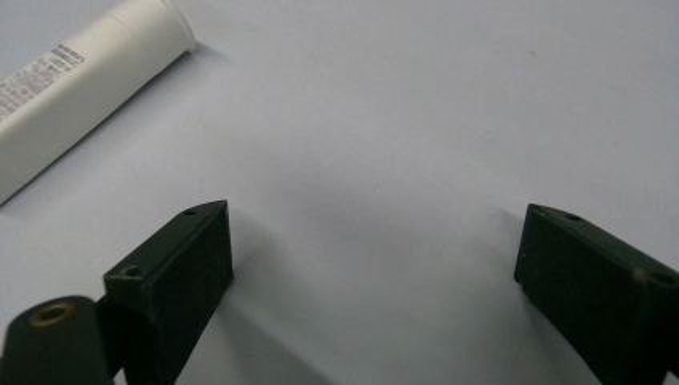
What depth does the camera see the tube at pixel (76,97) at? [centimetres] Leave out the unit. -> 11.1
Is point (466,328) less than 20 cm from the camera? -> Yes
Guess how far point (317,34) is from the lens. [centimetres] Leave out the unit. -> 15.0
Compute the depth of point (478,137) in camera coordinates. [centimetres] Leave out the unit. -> 12.4
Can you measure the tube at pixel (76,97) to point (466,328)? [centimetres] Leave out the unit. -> 13.8
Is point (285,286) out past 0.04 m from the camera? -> Yes
